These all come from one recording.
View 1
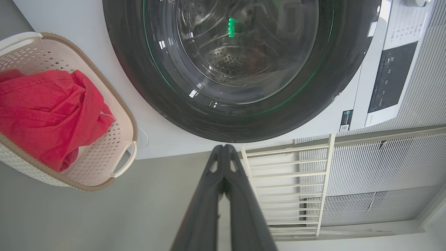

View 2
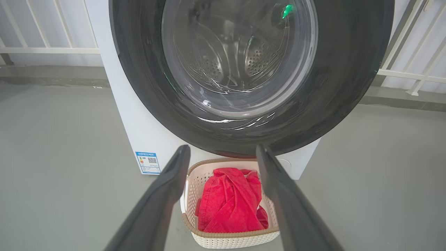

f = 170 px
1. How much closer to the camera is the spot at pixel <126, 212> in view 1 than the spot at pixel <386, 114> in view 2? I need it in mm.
701 millimeters.
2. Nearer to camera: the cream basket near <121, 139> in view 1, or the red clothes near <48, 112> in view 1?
The red clothes.
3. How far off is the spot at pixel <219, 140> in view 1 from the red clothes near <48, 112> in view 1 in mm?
389 millimeters.
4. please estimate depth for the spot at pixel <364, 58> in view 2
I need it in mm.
314 millimeters.
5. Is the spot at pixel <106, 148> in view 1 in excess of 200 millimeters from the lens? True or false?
True.
